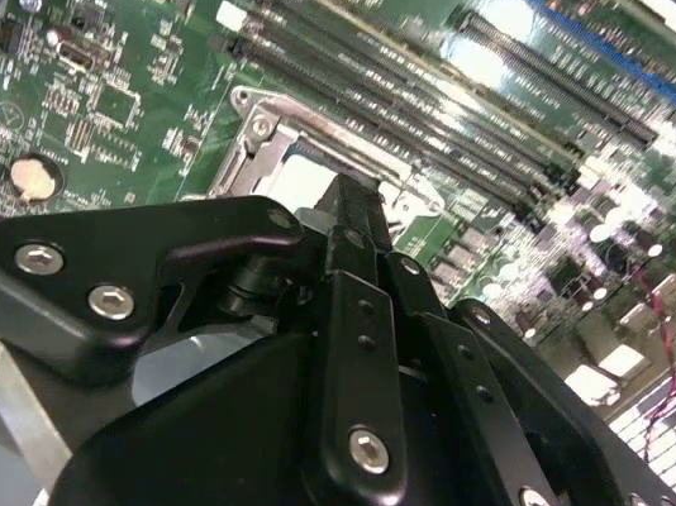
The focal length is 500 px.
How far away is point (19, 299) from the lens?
6.3cm

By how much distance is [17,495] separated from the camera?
164 millimetres

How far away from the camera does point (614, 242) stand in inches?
9.10

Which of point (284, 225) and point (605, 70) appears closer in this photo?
point (284, 225)

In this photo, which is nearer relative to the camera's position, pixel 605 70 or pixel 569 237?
pixel 605 70

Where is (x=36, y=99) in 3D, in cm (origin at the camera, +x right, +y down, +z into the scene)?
(-12.9, -6.6, 20.4)

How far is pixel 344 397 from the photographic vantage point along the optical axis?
0.230 feet

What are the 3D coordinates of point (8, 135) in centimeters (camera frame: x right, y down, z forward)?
(-14.7, -5.2, 21.3)

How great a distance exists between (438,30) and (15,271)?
0.559 feet

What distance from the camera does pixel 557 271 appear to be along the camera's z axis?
240 millimetres

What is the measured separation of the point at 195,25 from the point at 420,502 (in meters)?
0.183

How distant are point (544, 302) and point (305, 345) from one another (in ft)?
0.641

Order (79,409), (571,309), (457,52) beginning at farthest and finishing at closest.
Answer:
(571,309) → (457,52) → (79,409)

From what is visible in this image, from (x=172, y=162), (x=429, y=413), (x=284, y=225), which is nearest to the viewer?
(x=429, y=413)

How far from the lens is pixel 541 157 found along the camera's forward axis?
0.683 feet

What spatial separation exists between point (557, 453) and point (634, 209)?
0.540 feet

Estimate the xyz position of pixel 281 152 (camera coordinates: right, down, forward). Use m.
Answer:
(-0.023, -0.042, 0.205)

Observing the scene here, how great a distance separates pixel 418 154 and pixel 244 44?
0.083m

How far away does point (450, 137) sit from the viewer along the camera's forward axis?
0.207 m

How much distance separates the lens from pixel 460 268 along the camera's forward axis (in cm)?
23.7

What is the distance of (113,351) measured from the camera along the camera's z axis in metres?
0.066

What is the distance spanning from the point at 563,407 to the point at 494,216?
0.138 m

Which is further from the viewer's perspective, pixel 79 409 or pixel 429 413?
pixel 429 413
